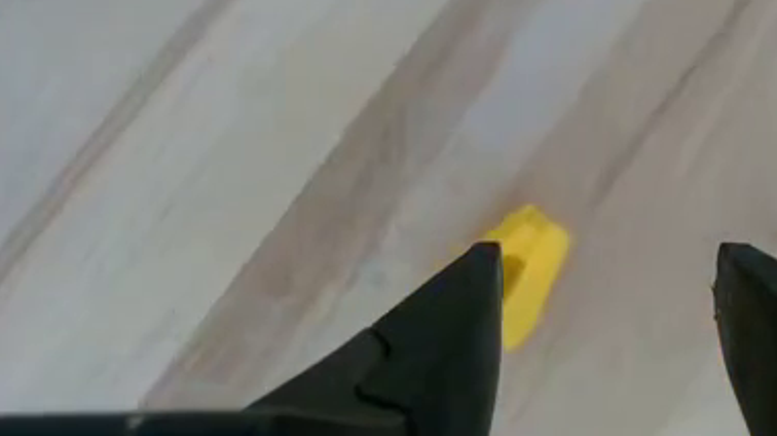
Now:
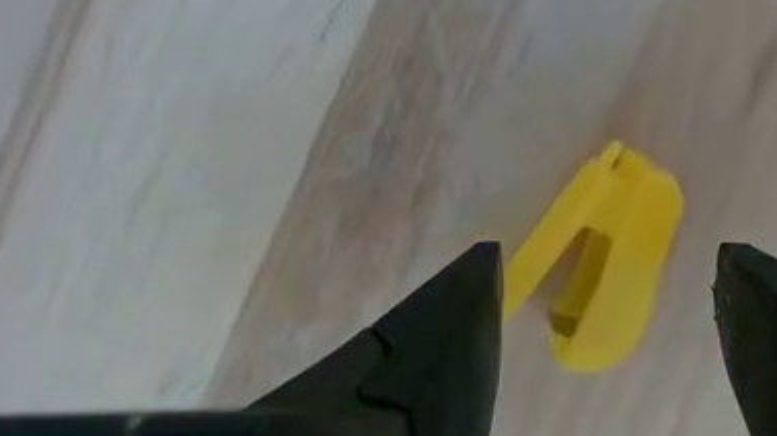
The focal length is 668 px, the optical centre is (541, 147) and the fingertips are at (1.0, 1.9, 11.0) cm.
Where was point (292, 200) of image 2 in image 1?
[289, 212]
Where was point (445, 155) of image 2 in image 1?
[401, 197]
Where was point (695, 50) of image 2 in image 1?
[573, 155]
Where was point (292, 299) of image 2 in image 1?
[271, 282]
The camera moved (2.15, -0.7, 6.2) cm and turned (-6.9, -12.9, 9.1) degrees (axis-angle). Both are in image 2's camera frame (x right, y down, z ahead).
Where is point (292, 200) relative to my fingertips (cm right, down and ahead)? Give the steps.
Same point in image 1: (289, 212)
Lens distortion: small
With the camera's turn undone = (289, 212) rotated by (6.9, 12.9, -9.1) degrees = (457, 155)
Shift in x = 457 - 292 = 165 px
Pixels from centre = 457 - 541 = -84 px
Depth = (focal length * move right - pixels from centre * move ahead) / shift = (668 * 2.15 - (-84) * 6.2) / 165 = (1436.2 - (-520.8)) / 165 = 1957 / 165 = 11.9 cm
Right of the camera = (x - centre x) * depth / focal length = (292 - 541) * 11.9 / 668 = -4.4 cm
Down from the camera = (y - centre y) * depth / focal length = (200 - 147) * 11.9 / 668 = 0.9 cm
Offset = (right, down, depth) - fingertips = (-4.4, 0.9, 11.9) - (1.0, 1.9, 11.0) = (-5.4, -1.0, 0.9) cm
Between the fingers? no
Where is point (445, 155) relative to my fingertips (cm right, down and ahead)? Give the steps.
Same point in image 1: (401, 197)
Lens distortion: small
With the camera's turn undone = (401, 197) rotated by (6.9, 12.9, -9.1) degrees = (556, 125)
Shift in x = 556 - 445 = 111 px
Pixels from centre = 556 - 541 = 15 px
Depth = (focal length * move right - pixels from centre * move ahead) / shift = (668 * 2.15 - 15 * 6.2) / 111 = (1436.2 - 93) / 111 = 1343.2 / 111 = 12.1 cm
Right of the camera = (x - centre x) * depth / focal length = (445 - 541) * 12.1 / 668 = -1.7 cm
Down from the camera = (y - centre y) * depth / focal length = (155 - 147) * 12.1 / 668 = 0.1 cm
Offset = (right, down, depth) - fingertips = (-1.7, 0.1, 12.1) - (1.0, 1.9, 11.0) = (-2.7, -1.8, 1.1) cm
Between the fingers? no
